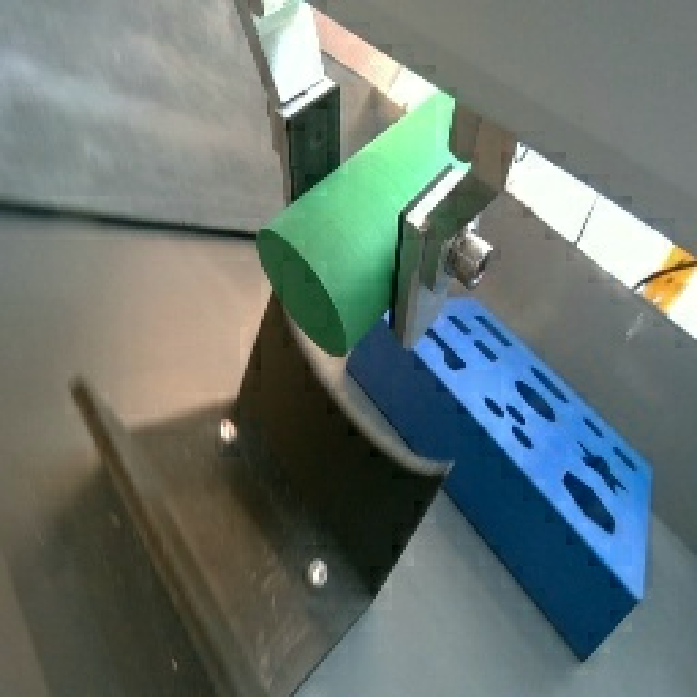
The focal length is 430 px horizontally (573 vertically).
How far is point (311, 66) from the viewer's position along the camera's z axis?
129mm

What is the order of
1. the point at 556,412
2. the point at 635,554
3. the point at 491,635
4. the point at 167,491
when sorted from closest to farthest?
the point at 167,491
the point at 491,635
the point at 635,554
the point at 556,412

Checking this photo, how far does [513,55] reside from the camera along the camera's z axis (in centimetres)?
6.6

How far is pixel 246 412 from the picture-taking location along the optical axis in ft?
0.848

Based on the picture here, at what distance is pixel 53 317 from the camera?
0.798 feet

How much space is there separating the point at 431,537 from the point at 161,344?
0.199 meters

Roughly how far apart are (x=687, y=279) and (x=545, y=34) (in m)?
0.616

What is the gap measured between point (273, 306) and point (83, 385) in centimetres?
9.9

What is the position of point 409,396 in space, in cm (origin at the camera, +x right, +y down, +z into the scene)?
(5.4, 2.8, 33.2)

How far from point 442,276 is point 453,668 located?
17.6cm

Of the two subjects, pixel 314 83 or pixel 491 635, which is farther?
pixel 491 635

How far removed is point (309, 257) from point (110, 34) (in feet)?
1.121

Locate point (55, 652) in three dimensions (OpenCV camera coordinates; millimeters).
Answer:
(-98, 78, 145)

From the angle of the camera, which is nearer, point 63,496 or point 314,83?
point 314,83

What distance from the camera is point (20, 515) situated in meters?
0.167

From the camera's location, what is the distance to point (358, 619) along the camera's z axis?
0.680ft

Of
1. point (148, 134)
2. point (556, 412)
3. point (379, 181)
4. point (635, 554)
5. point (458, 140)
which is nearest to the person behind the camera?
point (458, 140)

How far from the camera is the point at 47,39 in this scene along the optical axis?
308 mm

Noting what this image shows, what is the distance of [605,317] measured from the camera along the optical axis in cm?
52.6

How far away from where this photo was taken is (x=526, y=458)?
0.297 metres

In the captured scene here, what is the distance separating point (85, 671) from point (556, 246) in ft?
1.926

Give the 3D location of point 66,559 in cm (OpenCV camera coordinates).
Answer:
(-10.7, 6.2, 16.4)
